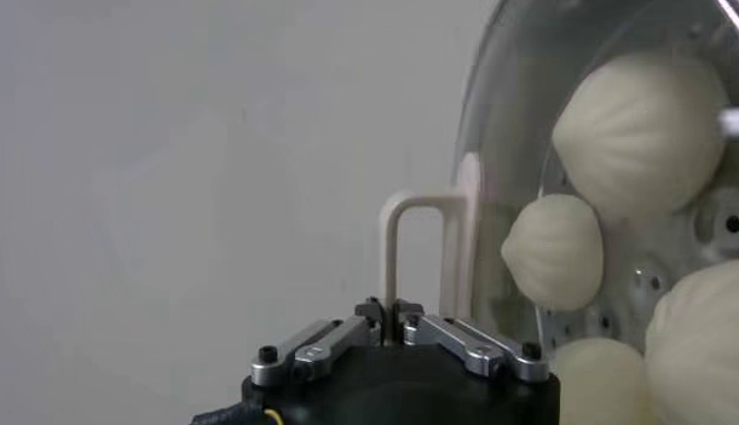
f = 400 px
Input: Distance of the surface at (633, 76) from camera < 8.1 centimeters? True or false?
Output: false
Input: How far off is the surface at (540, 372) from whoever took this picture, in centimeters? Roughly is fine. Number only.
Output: 15
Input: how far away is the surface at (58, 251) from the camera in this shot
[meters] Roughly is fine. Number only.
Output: 0.54
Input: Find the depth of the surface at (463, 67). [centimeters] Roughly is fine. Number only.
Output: 53
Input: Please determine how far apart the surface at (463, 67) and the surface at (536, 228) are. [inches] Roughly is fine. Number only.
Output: 13
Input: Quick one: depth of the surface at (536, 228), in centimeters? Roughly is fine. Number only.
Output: 27
